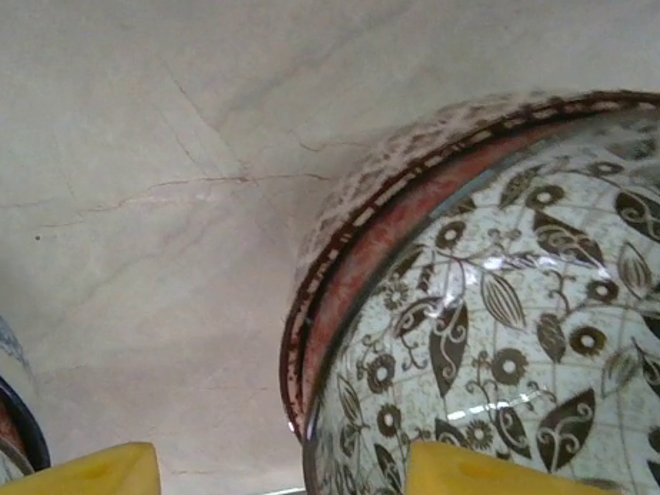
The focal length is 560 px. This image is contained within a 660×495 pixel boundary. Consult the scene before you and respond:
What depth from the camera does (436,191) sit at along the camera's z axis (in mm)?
98

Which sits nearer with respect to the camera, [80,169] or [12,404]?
[12,404]

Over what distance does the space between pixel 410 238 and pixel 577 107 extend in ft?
0.121

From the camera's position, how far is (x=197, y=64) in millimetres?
138

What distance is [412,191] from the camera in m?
0.100

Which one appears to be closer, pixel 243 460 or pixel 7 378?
pixel 7 378

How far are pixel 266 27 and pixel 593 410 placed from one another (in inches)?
5.13

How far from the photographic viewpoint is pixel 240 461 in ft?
0.722

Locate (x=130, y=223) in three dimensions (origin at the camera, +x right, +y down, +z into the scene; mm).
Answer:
(-57, -7, 155)

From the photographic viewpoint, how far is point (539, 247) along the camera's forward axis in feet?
0.471

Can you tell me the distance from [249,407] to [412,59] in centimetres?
13.2

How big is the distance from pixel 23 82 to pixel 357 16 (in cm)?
8.3

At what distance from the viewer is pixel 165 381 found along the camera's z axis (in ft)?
0.622

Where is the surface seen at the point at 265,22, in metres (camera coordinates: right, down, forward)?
(-0.016, -0.055, 0.136)

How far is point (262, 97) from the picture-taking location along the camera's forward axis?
0.480ft

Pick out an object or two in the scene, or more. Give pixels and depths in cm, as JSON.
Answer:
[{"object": "leaf-patterned bowl", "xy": [543, 328], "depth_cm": 15.2}]

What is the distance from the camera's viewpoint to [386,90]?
0.154 metres

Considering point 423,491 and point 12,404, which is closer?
point 423,491
